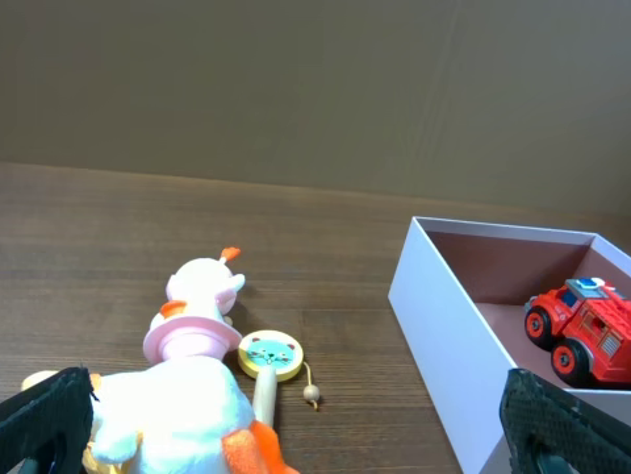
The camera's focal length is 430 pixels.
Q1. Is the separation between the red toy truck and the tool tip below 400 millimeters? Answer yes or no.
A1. Yes

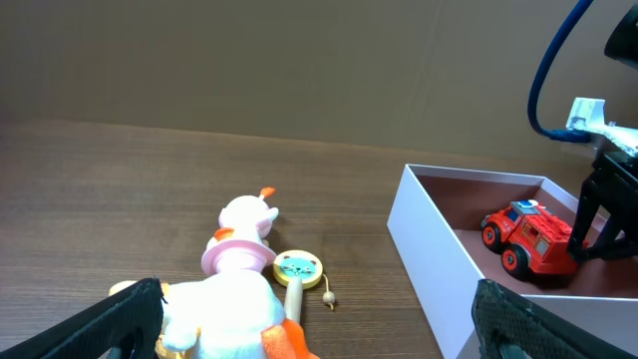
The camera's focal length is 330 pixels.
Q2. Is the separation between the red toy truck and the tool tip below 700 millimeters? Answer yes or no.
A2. Yes

